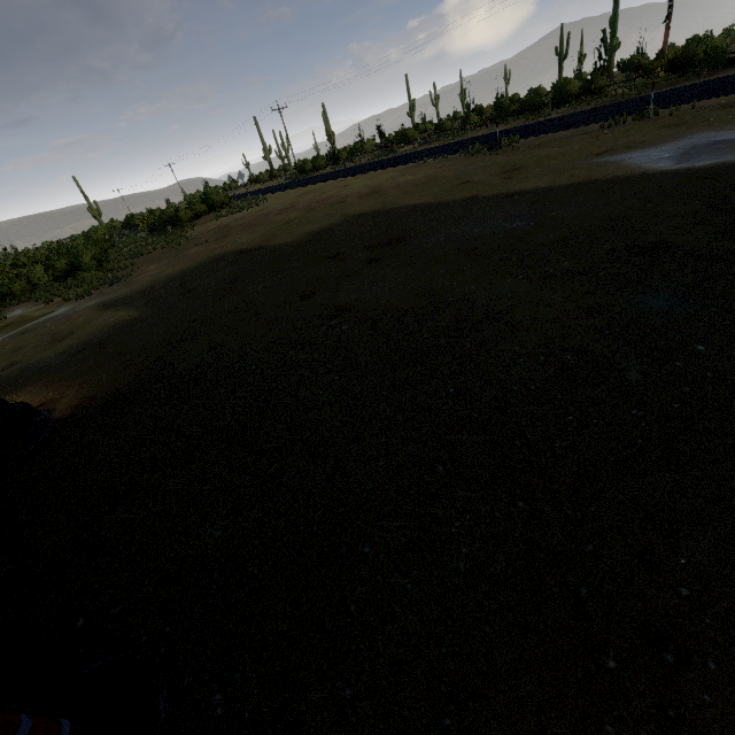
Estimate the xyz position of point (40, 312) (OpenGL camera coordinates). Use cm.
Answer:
(-1460, 244, -1642)

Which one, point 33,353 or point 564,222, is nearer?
point 564,222

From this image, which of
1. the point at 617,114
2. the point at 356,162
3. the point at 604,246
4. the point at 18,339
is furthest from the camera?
the point at 356,162

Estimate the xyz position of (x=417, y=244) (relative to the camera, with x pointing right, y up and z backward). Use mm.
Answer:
(1218, 3010, -8961)

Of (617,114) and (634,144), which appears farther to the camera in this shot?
(617,114)

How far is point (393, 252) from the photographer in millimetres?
9023

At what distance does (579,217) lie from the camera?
287 inches

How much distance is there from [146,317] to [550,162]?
546 inches

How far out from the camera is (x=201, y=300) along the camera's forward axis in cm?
1012

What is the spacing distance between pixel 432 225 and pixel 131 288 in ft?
40.1

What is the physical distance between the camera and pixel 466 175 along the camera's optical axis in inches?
595

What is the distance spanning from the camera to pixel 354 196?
18875 mm

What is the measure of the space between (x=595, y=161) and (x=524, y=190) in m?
2.74

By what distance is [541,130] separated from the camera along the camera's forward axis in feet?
64.2

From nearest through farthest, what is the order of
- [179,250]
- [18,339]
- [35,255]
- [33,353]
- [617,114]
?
[33,353] < [18,339] < [617,114] < [179,250] < [35,255]

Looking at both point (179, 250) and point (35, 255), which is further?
point (35, 255)

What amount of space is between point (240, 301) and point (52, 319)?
9941 mm

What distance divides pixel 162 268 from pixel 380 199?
419 inches

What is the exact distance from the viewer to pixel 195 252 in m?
18.5

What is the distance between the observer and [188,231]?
28.1 meters

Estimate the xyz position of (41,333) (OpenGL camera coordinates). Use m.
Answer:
(-10.76, 1.12, -12.14)

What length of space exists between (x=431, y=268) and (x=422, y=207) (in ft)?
20.7

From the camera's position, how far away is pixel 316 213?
59.0 ft
